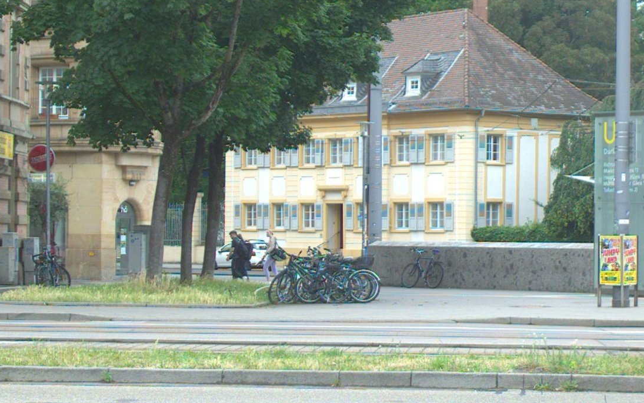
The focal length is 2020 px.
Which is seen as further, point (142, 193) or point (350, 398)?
point (142, 193)

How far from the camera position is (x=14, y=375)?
687 inches

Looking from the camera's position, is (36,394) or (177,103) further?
(177,103)

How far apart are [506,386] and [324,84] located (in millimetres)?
33383

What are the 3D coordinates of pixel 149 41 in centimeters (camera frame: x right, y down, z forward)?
(-323, -297, 3781)

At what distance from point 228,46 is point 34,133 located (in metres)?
16.8

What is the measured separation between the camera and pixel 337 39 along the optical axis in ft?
159

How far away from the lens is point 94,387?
16.9 meters

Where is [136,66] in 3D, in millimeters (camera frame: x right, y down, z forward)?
(-3464, -2497, 37662)

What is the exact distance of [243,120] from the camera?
44336mm

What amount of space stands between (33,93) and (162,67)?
20592 millimetres

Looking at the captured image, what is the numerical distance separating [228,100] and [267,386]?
74.8ft

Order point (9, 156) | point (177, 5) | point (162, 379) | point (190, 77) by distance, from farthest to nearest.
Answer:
point (9, 156) > point (190, 77) > point (177, 5) > point (162, 379)

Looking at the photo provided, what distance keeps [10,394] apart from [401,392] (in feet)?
10.5

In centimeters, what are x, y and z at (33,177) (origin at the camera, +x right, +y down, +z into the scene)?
(-833, -69, 5831)

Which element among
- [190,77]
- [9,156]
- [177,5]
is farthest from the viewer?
[9,156]

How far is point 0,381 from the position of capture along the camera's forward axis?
1734 centimetres

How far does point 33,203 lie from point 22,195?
2175 mm

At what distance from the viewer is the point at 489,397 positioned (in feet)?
53.0

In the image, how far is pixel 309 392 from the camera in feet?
54.4

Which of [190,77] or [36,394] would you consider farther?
[190,77]

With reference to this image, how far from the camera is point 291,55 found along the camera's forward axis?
48.3m

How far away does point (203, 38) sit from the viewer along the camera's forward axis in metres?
38.6
